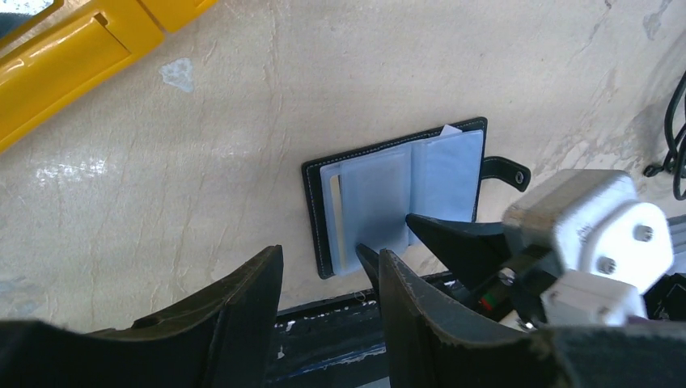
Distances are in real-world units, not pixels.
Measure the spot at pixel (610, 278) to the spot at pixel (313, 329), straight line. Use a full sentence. The vector from the spot at pixel (610, 278) to the spot at pixel (313, 329) has a length of 9.7 inches.
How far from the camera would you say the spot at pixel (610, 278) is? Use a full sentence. From where the picture was taken, the spot at pixel (610, 278) is about 4.1 inches away.
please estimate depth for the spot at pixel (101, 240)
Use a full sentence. Looking through the camera, the spot at pixel (101, 240) is about 7.9 inches away.
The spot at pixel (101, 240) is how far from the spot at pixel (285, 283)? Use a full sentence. A string stretched from the spot at pixel (285, 283) to the spot at pixel (101, 240) would measure 5.0 inches.
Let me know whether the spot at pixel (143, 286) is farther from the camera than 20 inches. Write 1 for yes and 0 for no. 0
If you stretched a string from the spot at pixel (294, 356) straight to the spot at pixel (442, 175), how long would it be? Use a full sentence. The spot at pixel (294, 356) and the spot at pixel (442, 175) sit about 8.0 inches from each other.
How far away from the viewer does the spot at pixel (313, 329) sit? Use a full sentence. From the viewpoint of this photo, the spot at pixel (313, 329) is 11.9 inches away.
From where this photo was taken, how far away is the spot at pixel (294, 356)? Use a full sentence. The distance between the lens and the spot at pixel (294, 356) is 12.1 inches.
